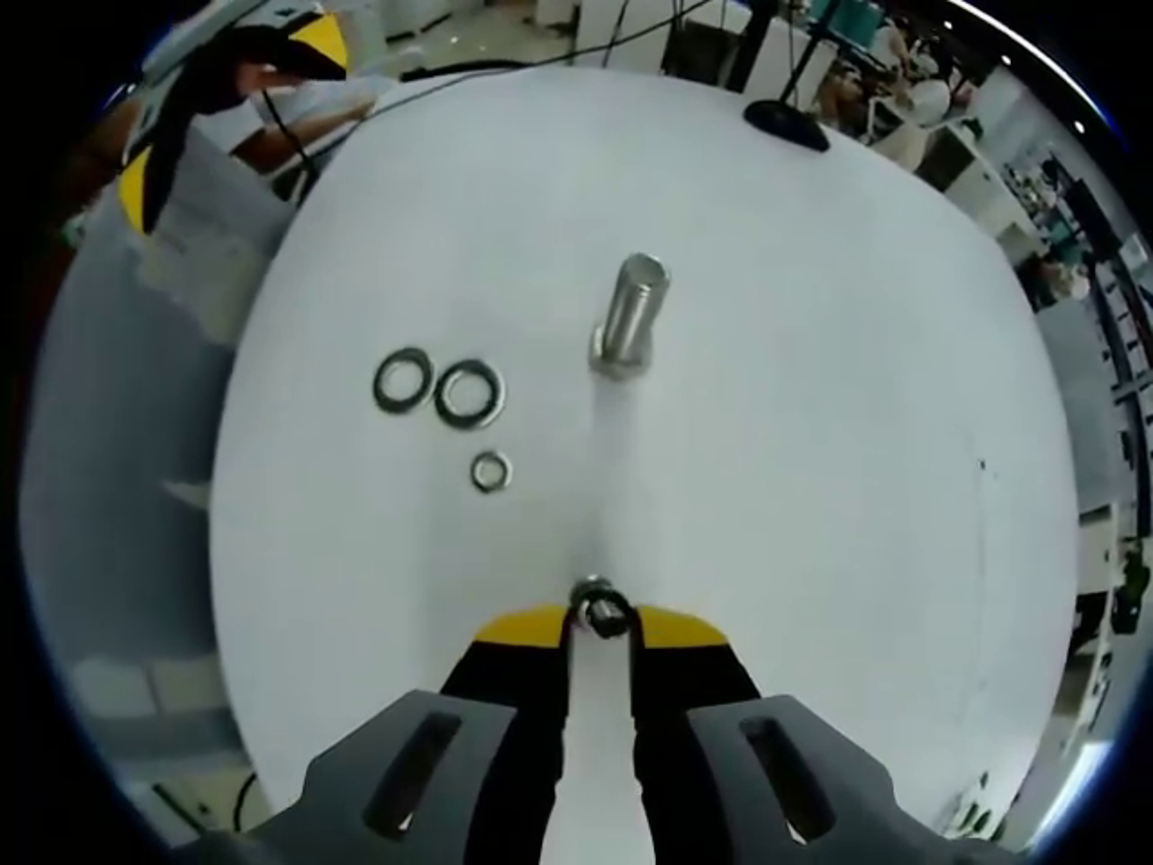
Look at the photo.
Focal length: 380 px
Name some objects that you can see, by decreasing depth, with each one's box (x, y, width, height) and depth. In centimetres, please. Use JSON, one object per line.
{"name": "metal ring washer", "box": [434, 359, 72, 72], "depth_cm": 17.5}
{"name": "metal ring washer", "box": [373, 346, 63, 68], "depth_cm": 16.8}
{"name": "silver metal bolt", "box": [589, 252, 81, 130], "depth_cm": 16.2}

